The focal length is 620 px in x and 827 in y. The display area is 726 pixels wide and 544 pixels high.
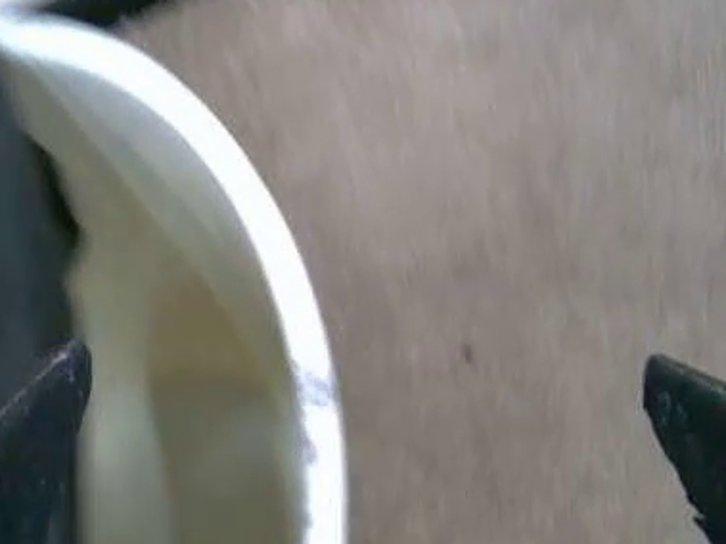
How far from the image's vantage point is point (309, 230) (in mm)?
479

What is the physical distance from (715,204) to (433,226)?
7.49 inches

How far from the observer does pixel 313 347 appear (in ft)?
0.566

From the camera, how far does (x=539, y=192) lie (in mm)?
472

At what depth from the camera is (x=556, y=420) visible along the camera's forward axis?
43.0 cm

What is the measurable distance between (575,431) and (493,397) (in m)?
0.055

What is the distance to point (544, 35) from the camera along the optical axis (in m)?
0.502

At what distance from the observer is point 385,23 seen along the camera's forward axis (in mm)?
516

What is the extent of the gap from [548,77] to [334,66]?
163mm

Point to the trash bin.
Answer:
[240,366]

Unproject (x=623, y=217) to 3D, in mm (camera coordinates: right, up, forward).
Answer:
(181, 27, 463)

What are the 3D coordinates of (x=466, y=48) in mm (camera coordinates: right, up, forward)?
(78, 128, 505)

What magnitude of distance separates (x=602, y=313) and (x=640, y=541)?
115 millimetres

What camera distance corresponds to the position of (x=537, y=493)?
419 millimetres

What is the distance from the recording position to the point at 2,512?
3.20 inches

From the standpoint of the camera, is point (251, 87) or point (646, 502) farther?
point (251, 87)
